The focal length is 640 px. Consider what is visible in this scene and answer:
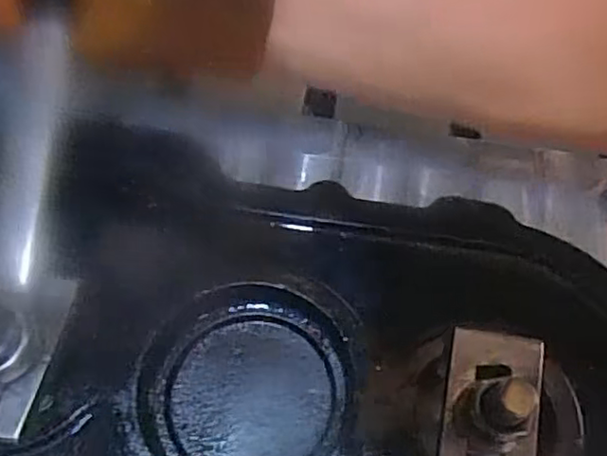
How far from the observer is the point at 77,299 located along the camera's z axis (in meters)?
0.29

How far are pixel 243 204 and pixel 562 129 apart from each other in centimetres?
15.6

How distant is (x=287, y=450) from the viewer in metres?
0.29

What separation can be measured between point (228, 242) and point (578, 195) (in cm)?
21.2

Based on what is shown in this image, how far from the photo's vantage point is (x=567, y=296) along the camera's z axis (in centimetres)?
30.4

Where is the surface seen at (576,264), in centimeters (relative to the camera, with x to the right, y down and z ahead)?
(13.4, 1.8, 30.8)

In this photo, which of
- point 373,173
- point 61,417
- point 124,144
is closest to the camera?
point 61,417

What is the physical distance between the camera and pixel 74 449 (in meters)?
0.28

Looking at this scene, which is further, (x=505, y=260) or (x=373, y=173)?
(x=373, y=173)

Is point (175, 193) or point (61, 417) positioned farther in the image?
point (175, 193)

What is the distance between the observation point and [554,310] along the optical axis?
304mm

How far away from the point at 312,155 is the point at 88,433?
0.20 metres

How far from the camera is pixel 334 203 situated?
0.32 metres

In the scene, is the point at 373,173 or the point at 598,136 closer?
the point at 598,136

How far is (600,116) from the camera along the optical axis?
28.6cm

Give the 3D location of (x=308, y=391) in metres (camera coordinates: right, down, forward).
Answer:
(0.002, 0.079, 0.309)

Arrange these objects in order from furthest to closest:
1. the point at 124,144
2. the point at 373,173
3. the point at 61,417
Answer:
the point at 373,173 > the point at 124,144 > the point at 61,417

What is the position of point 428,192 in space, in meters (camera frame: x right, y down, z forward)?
(0.075, -0.021, 0.383)

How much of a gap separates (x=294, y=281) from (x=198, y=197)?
2.43 inches

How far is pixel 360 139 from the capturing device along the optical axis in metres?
0.39

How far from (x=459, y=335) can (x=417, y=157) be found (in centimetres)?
13.9

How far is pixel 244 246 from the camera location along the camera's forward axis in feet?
1.04
